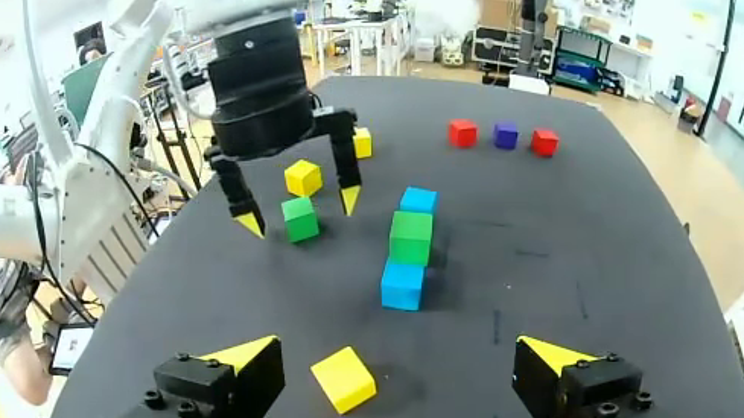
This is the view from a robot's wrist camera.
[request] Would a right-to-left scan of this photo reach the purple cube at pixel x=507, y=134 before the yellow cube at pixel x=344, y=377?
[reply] Yes
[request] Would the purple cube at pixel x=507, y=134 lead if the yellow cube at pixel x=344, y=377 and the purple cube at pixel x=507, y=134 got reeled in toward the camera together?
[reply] No
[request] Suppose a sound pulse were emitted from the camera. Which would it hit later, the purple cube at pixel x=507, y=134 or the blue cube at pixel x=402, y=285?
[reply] The purple cube
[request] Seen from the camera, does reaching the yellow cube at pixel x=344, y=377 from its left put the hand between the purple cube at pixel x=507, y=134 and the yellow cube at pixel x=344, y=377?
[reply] No
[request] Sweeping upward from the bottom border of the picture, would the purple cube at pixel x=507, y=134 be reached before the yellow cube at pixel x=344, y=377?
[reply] No
